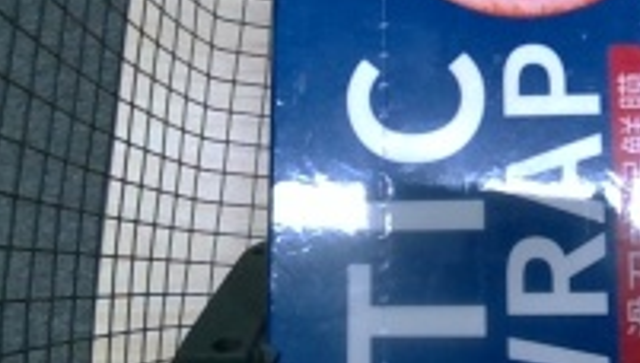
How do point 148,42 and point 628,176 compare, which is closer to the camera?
point 628,176
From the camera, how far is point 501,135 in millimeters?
64
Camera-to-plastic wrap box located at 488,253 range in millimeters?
62
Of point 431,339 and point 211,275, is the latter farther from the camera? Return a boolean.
true
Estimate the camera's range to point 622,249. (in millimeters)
60
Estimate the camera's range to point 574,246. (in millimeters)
61
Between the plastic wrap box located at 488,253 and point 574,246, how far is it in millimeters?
8
